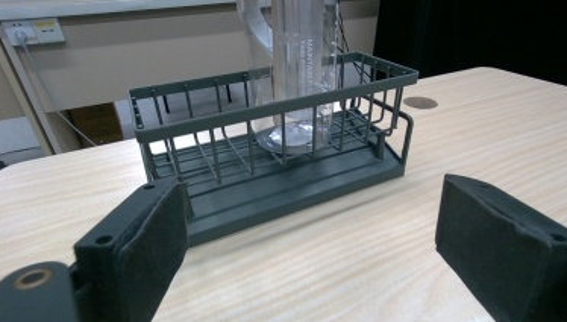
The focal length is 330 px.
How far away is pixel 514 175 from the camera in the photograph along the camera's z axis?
0.327 meters

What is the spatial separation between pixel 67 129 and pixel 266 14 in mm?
1688

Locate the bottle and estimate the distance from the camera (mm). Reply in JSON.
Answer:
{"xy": [299, 61], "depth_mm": 240}

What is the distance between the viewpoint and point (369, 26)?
5.558 ft

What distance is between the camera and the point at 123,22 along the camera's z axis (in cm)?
132.0

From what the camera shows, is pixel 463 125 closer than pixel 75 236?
No

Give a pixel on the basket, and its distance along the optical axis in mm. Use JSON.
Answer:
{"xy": [282, 149], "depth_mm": 273}

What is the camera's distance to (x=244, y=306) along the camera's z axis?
208 mm

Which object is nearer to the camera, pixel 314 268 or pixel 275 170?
pixel 314 268

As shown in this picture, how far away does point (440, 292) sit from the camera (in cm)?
21.3

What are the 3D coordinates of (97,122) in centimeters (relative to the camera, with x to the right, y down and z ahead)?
(-100.2, -20.8, 178.4)

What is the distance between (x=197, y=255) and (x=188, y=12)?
138.0 centimetres

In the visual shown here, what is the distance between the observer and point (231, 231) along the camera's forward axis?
26.6cm

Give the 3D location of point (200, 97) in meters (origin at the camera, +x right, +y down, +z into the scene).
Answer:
(-0.597, -0.454, 2.400)

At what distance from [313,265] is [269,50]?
0.158 m

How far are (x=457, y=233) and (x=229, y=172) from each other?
8.92 inches

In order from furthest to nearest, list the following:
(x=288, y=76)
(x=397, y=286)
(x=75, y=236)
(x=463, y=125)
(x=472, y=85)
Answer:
(x=472, y=85)
(x=463, y=125)
(x=75, y=236)
(x=288, y=76)
(x=397, y=286)

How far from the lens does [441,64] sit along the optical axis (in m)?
1.408

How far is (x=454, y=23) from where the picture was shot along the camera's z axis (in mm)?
1308
